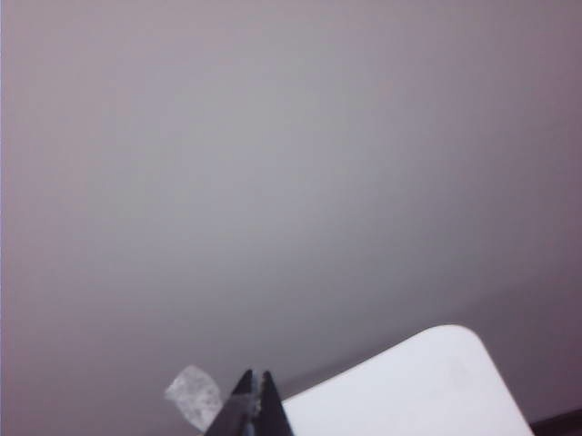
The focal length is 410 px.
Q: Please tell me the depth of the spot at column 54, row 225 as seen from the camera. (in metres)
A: 0.773 m
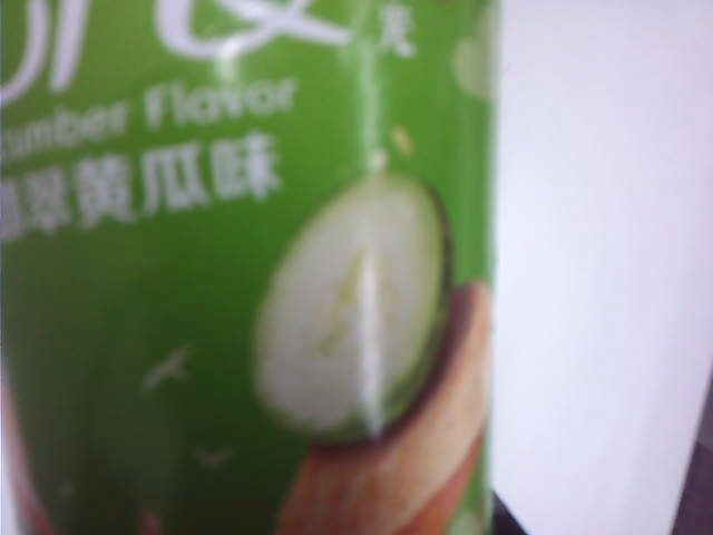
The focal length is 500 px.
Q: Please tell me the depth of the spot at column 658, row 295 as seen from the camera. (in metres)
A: 0.209 m
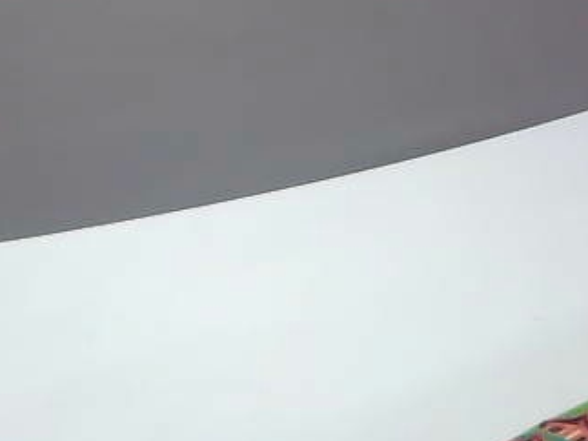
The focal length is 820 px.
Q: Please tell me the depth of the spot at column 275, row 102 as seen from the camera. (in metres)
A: 0.873 m
